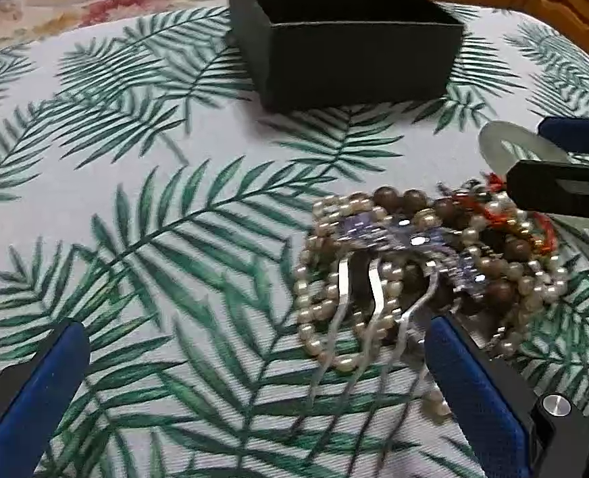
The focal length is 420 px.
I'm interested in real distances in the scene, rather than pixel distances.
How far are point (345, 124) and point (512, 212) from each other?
107 millimetres

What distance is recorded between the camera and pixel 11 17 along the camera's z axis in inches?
35.68

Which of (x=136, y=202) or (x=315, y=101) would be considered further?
(x=315, y=101)

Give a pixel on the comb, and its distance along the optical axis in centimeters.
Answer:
(377, 287), 14.8 centimeters

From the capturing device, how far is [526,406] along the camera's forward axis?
72mm

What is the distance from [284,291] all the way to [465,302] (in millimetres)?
71

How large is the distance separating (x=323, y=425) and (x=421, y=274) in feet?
0.21

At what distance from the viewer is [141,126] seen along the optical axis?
22.0cm

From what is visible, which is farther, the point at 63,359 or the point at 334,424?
the point at 334,424

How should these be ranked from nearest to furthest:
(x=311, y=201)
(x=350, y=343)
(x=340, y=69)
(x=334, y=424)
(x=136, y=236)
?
(x=334, y=424) → (x=350, y=343) → (x=136, y=236) → (x=311, y=201) → (x=340, y=69)

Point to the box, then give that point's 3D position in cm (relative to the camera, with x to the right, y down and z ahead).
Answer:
[346,40], at (3.0, -10.6, 20.5)

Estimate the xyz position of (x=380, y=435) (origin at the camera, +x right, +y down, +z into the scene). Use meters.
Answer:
(0.031, 0.068, 0.131)

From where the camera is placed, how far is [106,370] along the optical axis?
0.14 metres

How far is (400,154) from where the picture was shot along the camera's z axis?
221 millimetres

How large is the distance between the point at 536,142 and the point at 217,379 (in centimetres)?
18.5

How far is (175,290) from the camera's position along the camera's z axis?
0.16 metres

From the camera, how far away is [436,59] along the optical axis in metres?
0.23

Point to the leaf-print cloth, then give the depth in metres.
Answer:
(96, 229), 0.173 metres

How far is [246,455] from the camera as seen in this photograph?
0.12 metres

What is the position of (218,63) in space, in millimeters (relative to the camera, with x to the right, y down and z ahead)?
(-52, -123, 268)
